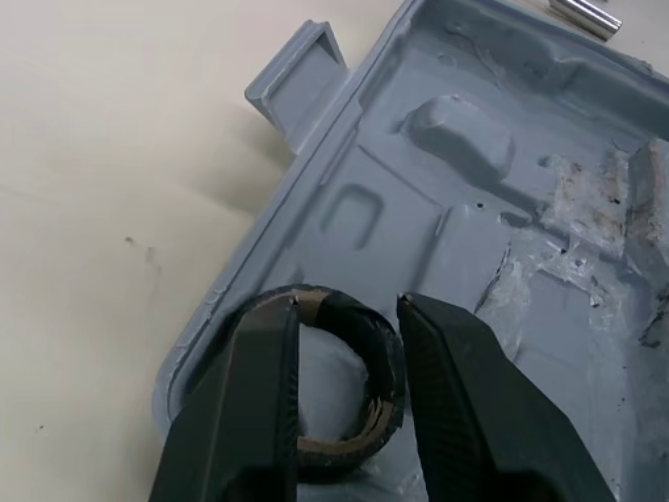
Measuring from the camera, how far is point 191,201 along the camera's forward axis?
0.480 feet

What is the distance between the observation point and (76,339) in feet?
0.386

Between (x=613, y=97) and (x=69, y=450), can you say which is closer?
(x=69, y=450)

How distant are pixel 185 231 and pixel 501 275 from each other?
3.45 inches

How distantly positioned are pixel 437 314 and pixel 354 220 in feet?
0.201

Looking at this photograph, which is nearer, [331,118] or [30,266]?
[30,266]

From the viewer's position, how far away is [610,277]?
0.155 m

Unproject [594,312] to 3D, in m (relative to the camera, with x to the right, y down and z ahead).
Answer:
(0.073, 0.017, 0.146)

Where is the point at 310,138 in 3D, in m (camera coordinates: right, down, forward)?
(-0.007, -0.031, 0.144)

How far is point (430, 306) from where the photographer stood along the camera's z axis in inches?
3.59

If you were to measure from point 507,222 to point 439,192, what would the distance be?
23 mm

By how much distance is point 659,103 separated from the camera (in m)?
0.203

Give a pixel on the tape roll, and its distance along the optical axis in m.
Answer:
[351,313], 0.117 m

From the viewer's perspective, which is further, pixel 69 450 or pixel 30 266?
pixel 30 266

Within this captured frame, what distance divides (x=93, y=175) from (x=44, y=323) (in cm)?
4.7

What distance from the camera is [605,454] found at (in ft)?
0.402

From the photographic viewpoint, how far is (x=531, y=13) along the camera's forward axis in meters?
0.204

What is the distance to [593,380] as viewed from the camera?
13.3 cm
